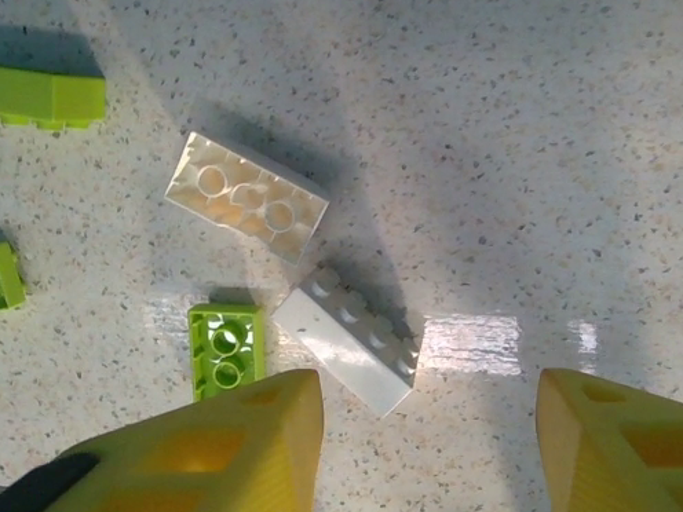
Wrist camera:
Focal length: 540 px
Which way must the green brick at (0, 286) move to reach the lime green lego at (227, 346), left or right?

right

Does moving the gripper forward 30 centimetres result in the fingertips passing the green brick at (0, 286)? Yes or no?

Yes.

